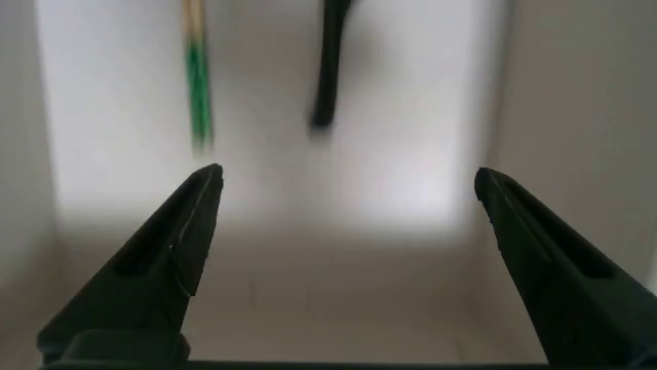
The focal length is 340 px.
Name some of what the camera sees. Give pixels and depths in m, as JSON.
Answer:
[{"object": "chopsticks", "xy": [195, 87], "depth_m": 0.239}]

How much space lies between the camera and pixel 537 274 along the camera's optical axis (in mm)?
88

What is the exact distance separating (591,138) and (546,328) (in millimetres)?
144

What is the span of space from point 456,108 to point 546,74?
6.1cm

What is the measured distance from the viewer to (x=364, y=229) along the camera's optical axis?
0.271 metres

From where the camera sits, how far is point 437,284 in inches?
11.05

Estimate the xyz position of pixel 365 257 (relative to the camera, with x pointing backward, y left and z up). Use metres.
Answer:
(-0.276, -0.033, -0.060)

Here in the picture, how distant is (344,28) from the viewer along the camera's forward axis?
0.237 metres

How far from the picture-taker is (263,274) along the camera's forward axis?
0.886ft

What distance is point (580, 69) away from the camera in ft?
0.618

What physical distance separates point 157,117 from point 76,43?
0.225 ft

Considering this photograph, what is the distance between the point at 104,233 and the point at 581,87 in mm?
333

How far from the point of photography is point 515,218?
97 millimetres

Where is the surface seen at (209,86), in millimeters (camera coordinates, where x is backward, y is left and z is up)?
(-243, 84, 70)

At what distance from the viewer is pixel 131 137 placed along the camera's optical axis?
24.5 centimetres

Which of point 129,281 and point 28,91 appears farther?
point 28,91

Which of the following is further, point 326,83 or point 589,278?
point 326,83
